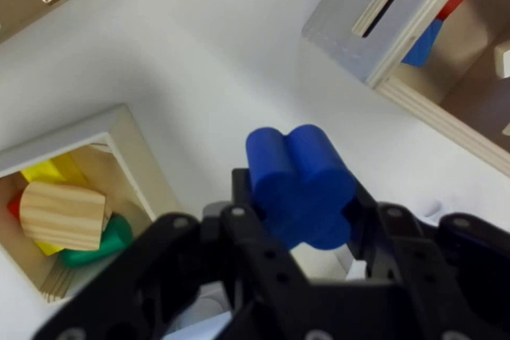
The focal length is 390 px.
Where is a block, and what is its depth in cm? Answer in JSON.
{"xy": [63, 217], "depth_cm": 33.0}
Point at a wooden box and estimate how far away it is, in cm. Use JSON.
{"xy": [101, 140], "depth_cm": 27.7}
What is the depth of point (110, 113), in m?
0.312
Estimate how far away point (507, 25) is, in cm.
30.1
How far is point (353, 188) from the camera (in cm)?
14.0
